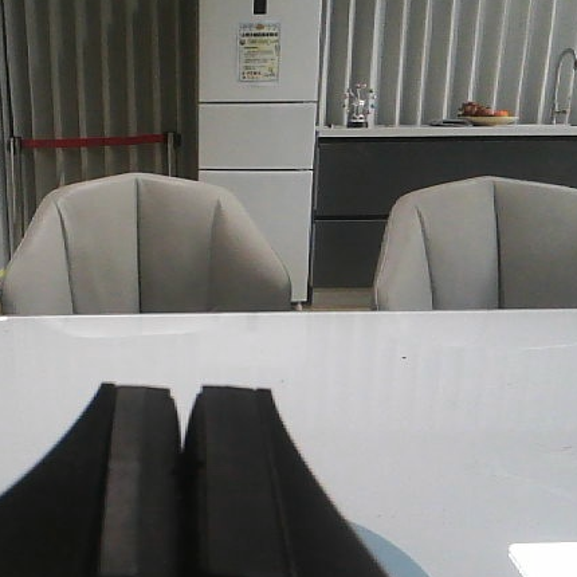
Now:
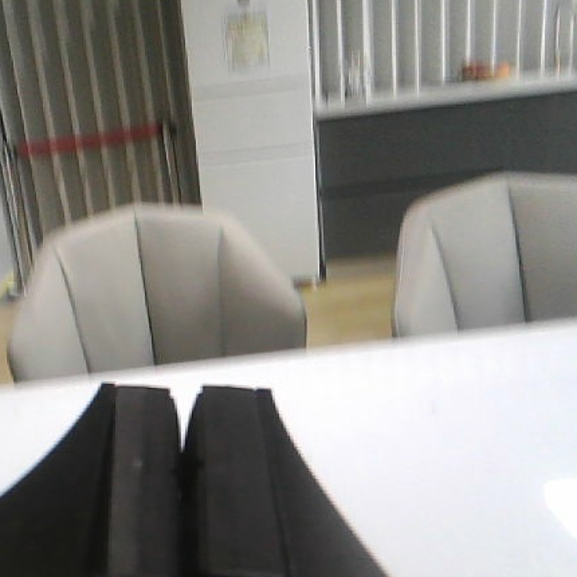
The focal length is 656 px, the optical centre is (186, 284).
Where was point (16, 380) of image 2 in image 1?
[6, 314]
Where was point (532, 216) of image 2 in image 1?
[514, 214]
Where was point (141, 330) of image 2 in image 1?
[130, 290]
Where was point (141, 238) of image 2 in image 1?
[140, 199]
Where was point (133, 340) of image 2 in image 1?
[122, 296]
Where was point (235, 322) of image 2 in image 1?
[222, 289]
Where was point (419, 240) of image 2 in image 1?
[405, 224]
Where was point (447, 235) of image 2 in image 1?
[432, 222]
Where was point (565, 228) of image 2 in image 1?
[544, 227]
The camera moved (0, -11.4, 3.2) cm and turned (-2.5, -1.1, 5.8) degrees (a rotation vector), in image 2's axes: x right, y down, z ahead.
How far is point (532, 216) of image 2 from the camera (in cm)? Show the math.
Same point in image 1: (514, 214)
Lens distortion: small
Without the rotation = (514, 214) rotated by (2.5, 1.1, -5.8) degrees = (522, 150)
Parallax in y = 150 - 216 = -66 px
Pixels from centre = 150 - 284 = -134 px
Depth = (focal length * move down - pixels from centre * move ahead) / parallax = (656 * (-11.4) - (-134) * 3.2) / (-66) = (-7478.4 - (-428.8)) / (-66) = -7049.6 / (-66) = 106.8 cm
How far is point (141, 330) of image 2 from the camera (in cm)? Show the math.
Same point in image 1: (130, 290)
Lens distortion: small
Without the rotation = (130, 290) rotated by (2.5, 1.1, -5.8) degrees = (142, 266)
Parallax in y = 266 - 330 = -64 px
Pixels from centre = 266 - 284 = -18 px
Depth = (focal length * move down - pixels from centre * move ahead) / parallax = (656 * (-11.4) - (-18) * 3.2) / (-64) = (-7478.4 - (-57.6)) / (-64) = -7420.8 / (-64) = 116.0 cm
